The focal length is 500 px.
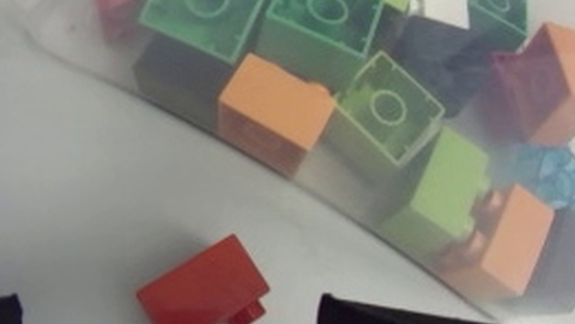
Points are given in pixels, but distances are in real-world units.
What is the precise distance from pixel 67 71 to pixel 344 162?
11.4 centimetres

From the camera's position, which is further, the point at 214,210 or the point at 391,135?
the point at 214,210

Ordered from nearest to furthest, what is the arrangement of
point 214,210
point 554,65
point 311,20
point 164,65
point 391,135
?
point 554,65, point 311,20, point 391,135, point 164,65, point 214,210

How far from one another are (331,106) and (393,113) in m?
0.016

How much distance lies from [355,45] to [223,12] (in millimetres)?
29

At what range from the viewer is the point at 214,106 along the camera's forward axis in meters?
0.146

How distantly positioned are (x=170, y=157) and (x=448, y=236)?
0.096 meters

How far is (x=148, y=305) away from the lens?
0.124 meters

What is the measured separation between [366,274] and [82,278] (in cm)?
9.6

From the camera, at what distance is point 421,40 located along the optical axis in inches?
2.98

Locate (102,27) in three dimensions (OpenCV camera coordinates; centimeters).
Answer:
(-5.2, -3.9, 13.3)

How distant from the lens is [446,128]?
94 millimetres

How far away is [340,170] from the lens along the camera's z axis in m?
0.140

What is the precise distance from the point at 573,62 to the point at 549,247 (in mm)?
61

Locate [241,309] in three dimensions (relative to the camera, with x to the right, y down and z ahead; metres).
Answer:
(-0.012, 0.040, 0.131)

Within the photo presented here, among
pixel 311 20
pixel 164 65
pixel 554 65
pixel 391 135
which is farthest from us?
pixel 164 65

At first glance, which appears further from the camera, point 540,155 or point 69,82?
point 69,82

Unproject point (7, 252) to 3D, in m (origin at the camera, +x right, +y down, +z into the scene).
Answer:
(-0.094, 0.031, 0.149)

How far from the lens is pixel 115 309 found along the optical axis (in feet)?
0.491

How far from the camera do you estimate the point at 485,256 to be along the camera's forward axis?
13.2 centimetres

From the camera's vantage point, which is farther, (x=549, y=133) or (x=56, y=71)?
(x=56, y=71)

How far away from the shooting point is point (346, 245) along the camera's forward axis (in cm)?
17.2

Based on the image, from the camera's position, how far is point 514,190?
0.317 ft
